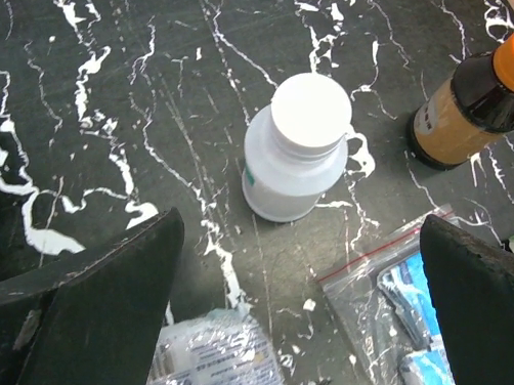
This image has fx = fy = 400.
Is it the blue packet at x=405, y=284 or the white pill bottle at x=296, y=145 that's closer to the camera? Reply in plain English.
Going with the white pill bottle.
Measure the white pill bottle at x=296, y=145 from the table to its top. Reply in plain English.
I'd say 99 millimetres.
